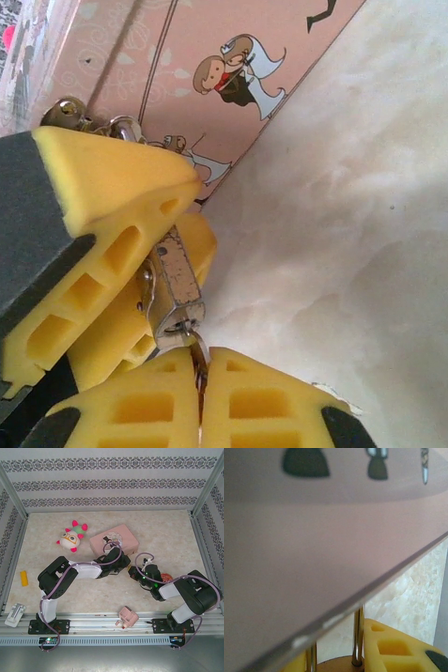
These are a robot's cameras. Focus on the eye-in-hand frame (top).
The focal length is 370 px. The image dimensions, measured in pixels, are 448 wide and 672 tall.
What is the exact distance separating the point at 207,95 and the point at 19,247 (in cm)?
9.0

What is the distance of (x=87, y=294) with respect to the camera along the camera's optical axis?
3.21 inches

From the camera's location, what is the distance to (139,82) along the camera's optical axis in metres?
0.119

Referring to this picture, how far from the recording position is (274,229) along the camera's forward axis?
5.62 inches

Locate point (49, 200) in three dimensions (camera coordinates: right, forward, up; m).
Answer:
(-0.036, 0.073, 0.005)

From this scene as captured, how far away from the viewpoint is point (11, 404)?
0.076m

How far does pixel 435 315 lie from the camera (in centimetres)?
9.6

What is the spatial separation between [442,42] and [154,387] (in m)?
0.118

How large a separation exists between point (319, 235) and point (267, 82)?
0.061 meters

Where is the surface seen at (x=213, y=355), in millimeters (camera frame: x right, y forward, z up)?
(-2, 84, -30)

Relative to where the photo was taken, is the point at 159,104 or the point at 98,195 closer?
the point at 98,195

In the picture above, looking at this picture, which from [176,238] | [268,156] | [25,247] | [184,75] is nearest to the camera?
[25,247]

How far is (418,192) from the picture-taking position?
0.105 meters

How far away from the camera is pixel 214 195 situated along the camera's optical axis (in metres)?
0.176

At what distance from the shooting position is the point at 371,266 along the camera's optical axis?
11.1 centimetres

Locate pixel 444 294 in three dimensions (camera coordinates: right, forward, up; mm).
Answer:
(54, 95, -18)

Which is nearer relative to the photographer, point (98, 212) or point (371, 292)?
point (98, 212)

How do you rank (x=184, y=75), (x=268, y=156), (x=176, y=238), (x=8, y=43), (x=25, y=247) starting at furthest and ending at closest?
1. (x=8, y=43)
2. (x=268, y=156)
3. (x=184, y=75)
4. (x=176, y=238)
5. (x=25, y=247)

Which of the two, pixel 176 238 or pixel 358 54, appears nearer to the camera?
pixel 176 238

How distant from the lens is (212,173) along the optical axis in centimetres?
16.5

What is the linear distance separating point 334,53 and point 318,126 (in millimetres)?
27

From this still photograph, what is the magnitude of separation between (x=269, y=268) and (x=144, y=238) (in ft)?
0.220
